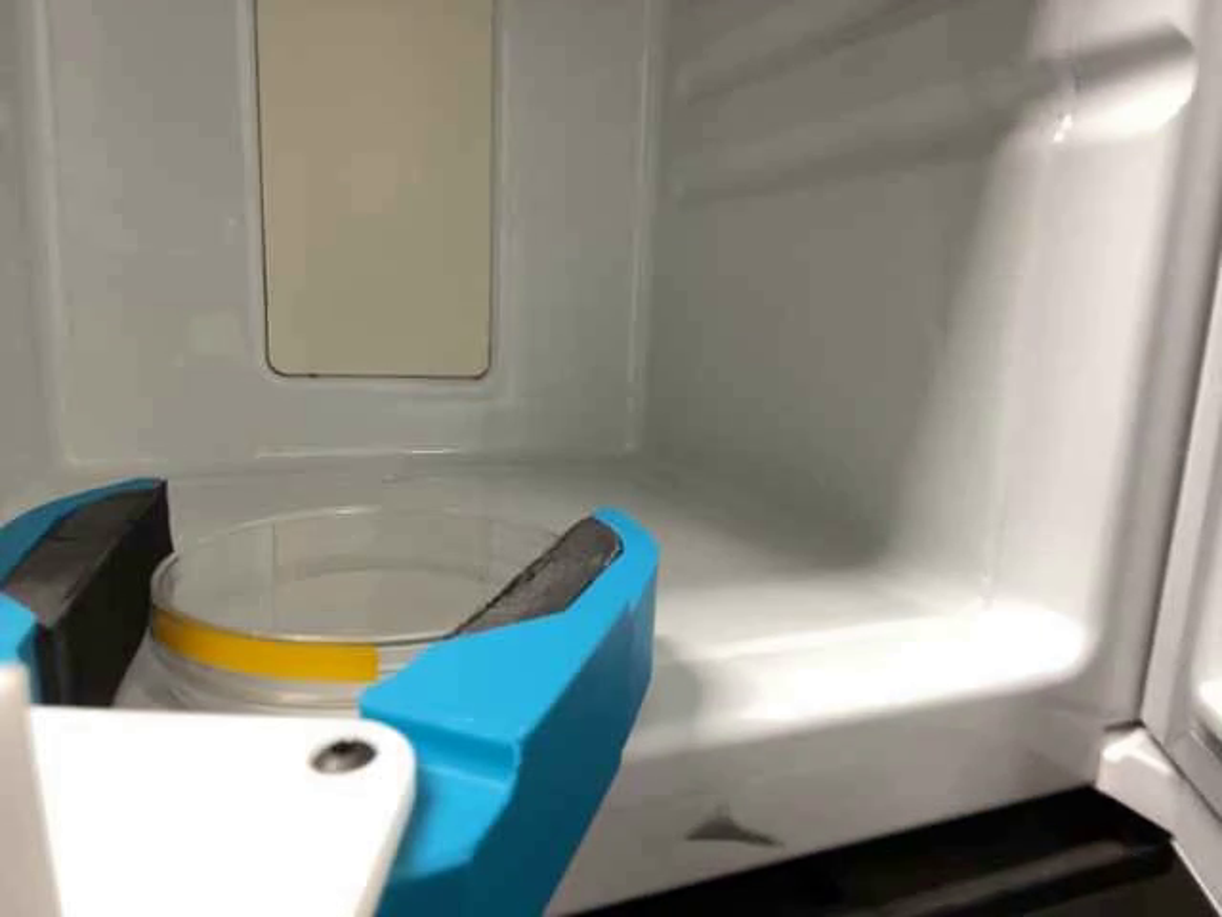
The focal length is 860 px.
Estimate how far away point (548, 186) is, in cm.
31.4
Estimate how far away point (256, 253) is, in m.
0.279
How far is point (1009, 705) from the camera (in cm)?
15.3
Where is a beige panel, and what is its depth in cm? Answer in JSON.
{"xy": [379, 190], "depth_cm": 29.1}
